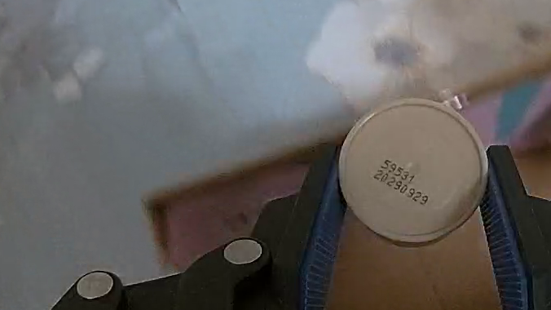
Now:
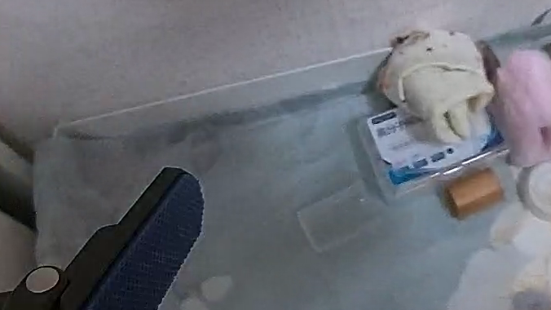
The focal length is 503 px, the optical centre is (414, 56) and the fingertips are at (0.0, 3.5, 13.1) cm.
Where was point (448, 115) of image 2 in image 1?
out of view
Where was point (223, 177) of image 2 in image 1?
out of view
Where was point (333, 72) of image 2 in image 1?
out of view
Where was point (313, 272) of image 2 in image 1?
[176, 33]
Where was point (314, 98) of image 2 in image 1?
out of view
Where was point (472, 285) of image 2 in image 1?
[333, 36]
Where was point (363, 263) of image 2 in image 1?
[224, 19]
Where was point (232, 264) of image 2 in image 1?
[104, 39]
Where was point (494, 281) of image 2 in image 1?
[356, 33]
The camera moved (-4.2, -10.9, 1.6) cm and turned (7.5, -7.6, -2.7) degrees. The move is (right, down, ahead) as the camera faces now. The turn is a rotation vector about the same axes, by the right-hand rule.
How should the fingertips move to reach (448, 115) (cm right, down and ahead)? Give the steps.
Same point in image 1: out of view, so can't triangulate
Estimated depth ~ 31.6 cm
Right of the camera = (x - centre x) * depth / focal length = (448 - 414) * 31.6 / 503 = 2.1 cm
Down from the camera = (y - centre y) * depth / focal length = (115 - 56) * 31.6 / 503 = 3.7 cm
From the fingertips = (right, down, depth) - fingertips = (2.1, 3.7, 31.6) - (0.0, 3.5, 13.1) = (2.1, 0.2, 18.5) cm
Would closing now pinch that exact spot? no
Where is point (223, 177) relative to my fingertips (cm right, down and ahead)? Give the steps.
Same point in image 1: out of view, so can't triangulate
Estimated depth ~ 28.7 cm
Right of the camera ~ -11.7 cm
Down from the camera ~ 7.4 cm
From the fingertips = (right, down, depth) - fingertips = (-11.7, 7.4, 28.7) - (0.0, 3.5, 13.1) = (-11.7, 3.9, 15.6) cm
Would closing now pinch that exact spot? no
